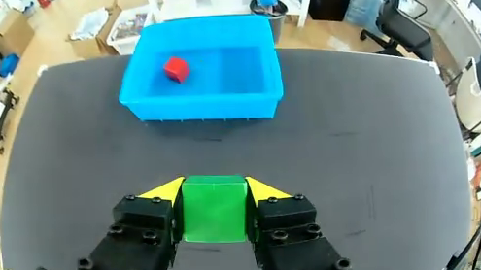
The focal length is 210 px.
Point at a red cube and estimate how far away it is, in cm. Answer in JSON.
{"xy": [175, 69], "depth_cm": 33.0}
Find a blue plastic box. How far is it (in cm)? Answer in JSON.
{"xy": [197, 106], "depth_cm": 27.4}
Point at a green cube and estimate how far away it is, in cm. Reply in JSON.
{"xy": [214, 211], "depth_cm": 10.2}
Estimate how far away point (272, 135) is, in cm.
29.4
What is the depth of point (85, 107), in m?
0.346
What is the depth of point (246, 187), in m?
0.105
